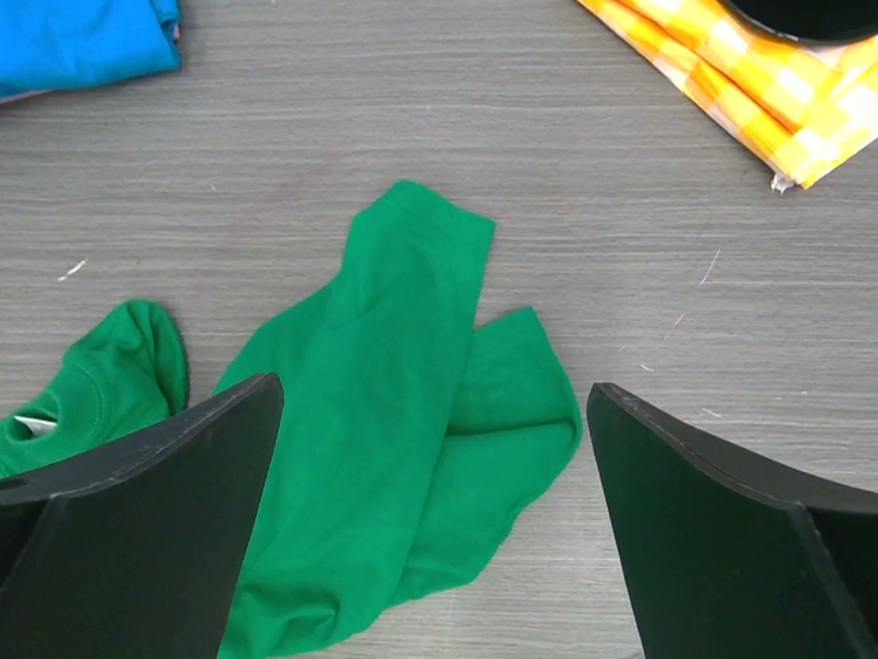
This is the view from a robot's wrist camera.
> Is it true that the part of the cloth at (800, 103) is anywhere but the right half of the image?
No
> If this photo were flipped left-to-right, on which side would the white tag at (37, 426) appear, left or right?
Right
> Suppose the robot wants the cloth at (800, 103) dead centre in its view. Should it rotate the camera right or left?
Right
